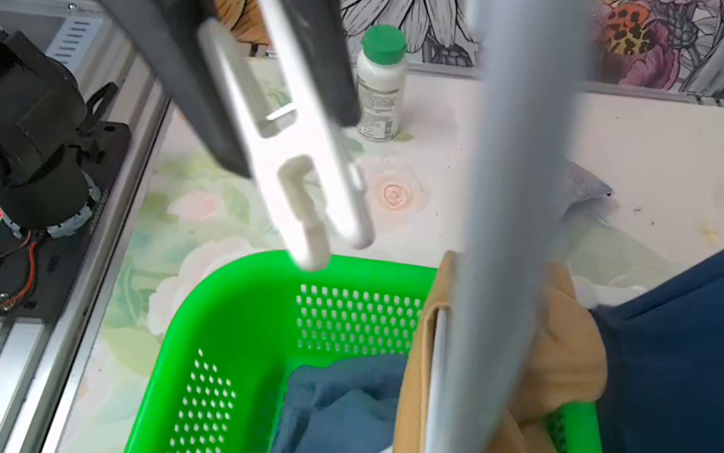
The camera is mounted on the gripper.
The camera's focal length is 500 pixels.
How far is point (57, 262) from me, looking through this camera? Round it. 43 cm.
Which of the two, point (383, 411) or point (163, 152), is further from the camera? Point (163, 152).
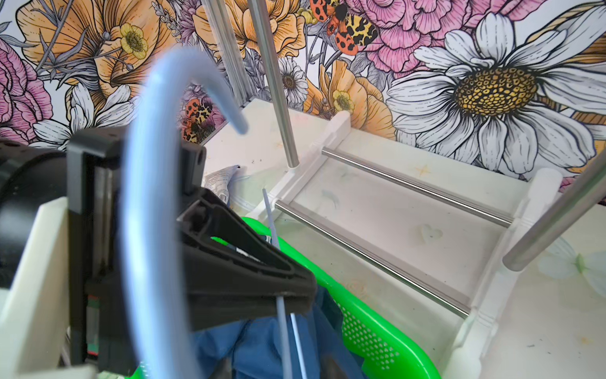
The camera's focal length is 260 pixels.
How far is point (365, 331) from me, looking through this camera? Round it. 32 cm.
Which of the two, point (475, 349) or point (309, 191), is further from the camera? Point (309, 191).
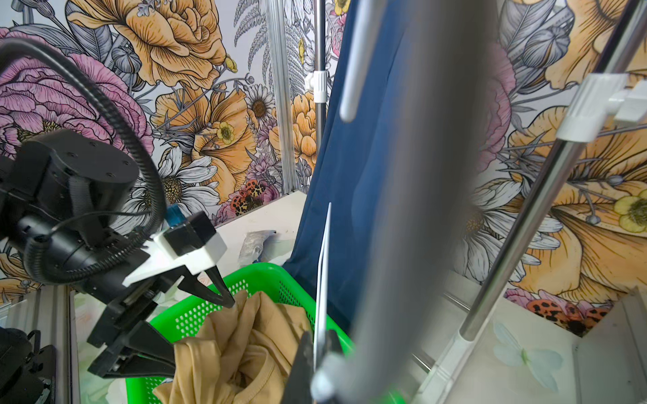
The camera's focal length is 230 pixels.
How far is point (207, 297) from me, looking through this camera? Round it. 30 cm.
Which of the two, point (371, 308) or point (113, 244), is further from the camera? Point (113, 244).
